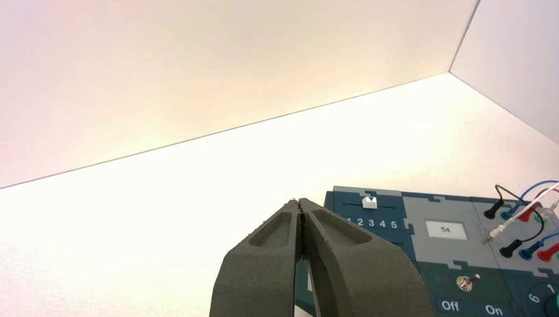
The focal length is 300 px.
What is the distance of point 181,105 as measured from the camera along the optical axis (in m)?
0.589

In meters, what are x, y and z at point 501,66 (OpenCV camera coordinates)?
(0.526, -0.218, 0.704)

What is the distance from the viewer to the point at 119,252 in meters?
0.460

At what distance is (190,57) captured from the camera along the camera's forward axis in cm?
53.4

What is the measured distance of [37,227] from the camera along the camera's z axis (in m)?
0.490

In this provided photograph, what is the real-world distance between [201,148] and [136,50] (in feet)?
0.710

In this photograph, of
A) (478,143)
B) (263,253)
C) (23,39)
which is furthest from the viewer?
(478,143)

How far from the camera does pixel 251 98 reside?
64.1 centimetres

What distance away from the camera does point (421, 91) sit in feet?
2.525

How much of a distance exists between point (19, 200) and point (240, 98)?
0.443m

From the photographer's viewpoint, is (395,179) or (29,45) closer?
(29,45)

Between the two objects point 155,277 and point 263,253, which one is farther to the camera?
point 155,277

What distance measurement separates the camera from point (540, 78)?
63.7cm

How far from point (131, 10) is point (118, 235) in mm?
352

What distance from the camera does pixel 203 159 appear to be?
0.600 metres

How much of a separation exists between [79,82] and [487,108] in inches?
34.09

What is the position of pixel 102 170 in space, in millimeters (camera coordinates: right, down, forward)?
(-342, 24, 577)

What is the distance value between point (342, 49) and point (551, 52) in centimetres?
42.0

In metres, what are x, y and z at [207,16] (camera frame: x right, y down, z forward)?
(-0.121, -0.237, 0.501)

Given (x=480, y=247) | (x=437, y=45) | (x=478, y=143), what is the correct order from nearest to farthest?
(x=480, y=247), (x=478, y=143), (x=437, y=45)

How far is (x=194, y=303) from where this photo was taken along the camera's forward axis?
0.410 metres

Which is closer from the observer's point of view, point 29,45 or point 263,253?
point 263,253

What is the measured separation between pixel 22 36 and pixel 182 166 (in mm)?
305
